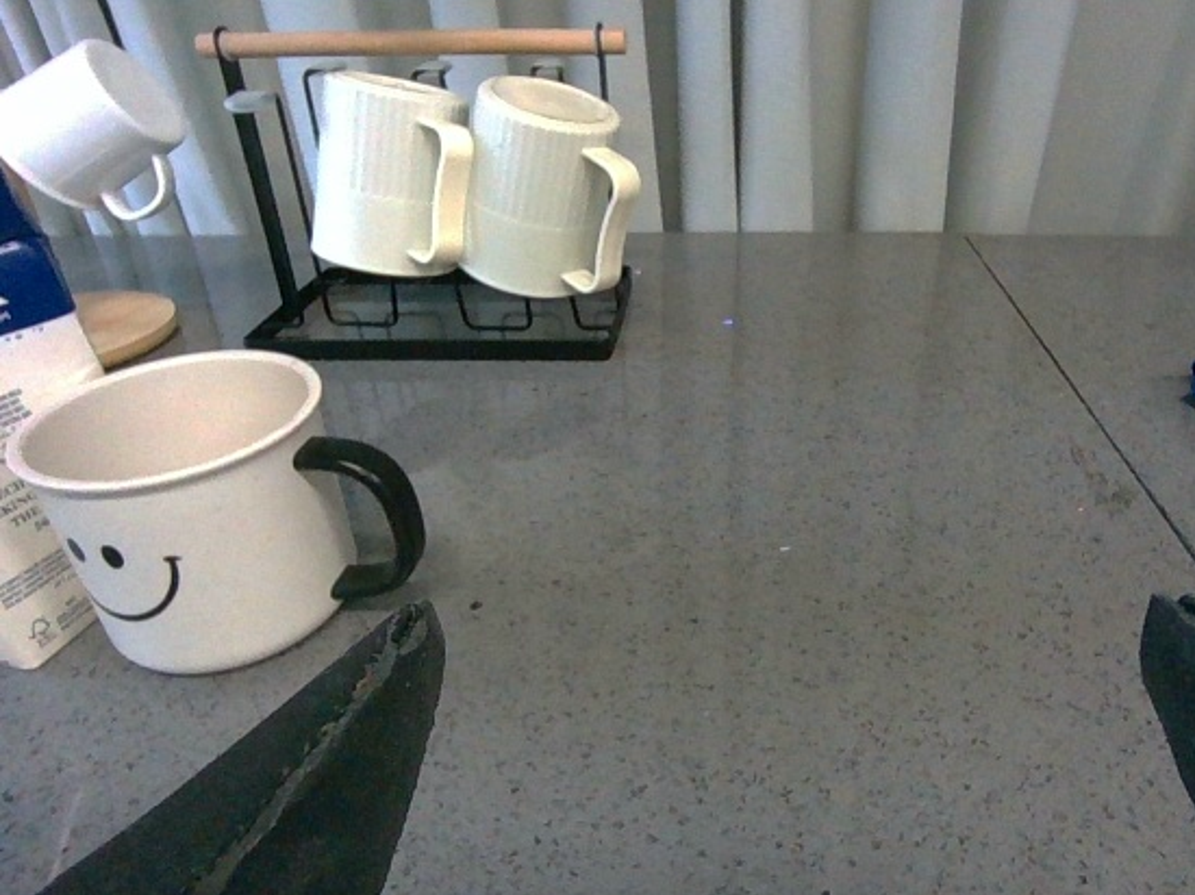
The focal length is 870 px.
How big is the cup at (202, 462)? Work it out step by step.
Actual size ≈ 12.0 cm
Opposite edges: (146, 365), (304, 637)
Apparent size = sqrt((304 - 146)^2 + (637 - 365)^2) = 315 px
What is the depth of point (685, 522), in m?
0.39
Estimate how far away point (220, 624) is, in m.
0.29
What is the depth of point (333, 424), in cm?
46.8
